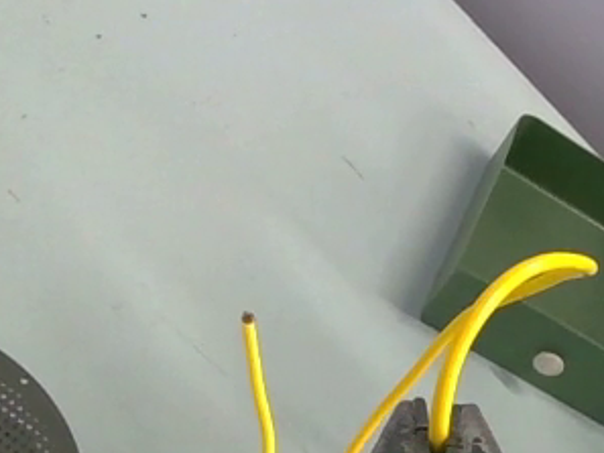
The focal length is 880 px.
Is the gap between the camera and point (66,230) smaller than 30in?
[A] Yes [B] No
A
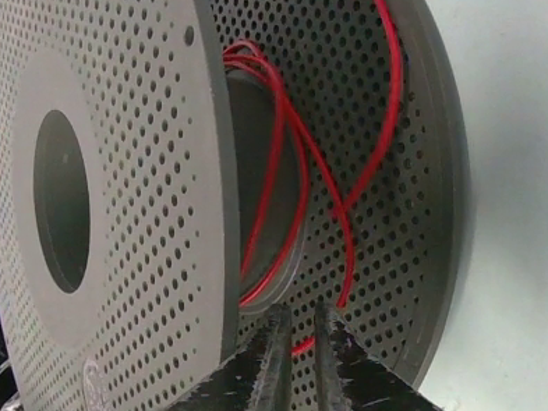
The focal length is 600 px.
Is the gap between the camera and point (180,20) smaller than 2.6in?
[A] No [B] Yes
A
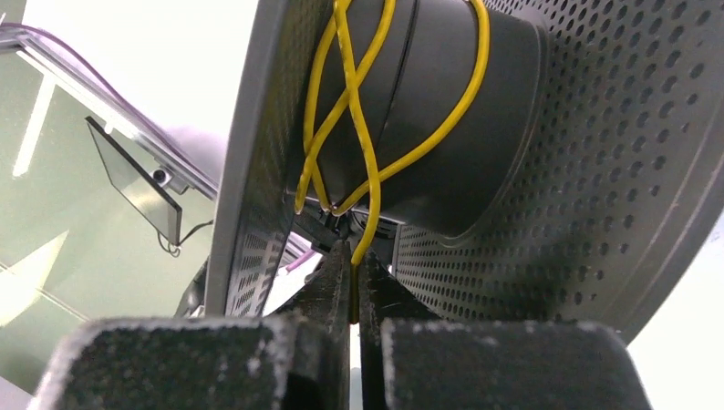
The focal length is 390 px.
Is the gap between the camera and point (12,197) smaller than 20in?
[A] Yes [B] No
B
